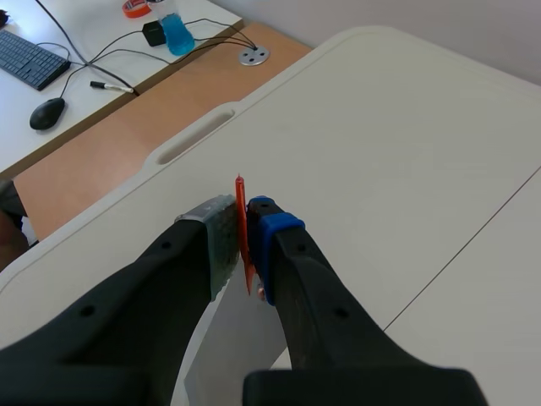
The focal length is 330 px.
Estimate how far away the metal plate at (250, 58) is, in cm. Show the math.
Real size ≈ 7.1 cm
Edges: (239, 59), (268, 52)
Apparent size = sqrt((268 - 239)^2 + (59 - 52)^2) = 30 px
Distance from the camera = focal length * real size / apparent size = 330 * 7.1 / 30 = 78.1 cm
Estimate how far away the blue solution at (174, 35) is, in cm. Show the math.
Real size ≈ 5.9 cm
Edges: (166, 41), (186, 28)
Apparent size = sqrt((186 - 166)^2 + (41 - 28)^2) = 24 px
Distance from the camera = focal length * real size / apparent size = 330 * 5.9 / 24 = 81.1 cm
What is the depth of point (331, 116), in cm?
34.7
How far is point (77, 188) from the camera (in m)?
0.66
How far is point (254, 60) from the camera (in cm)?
77.8
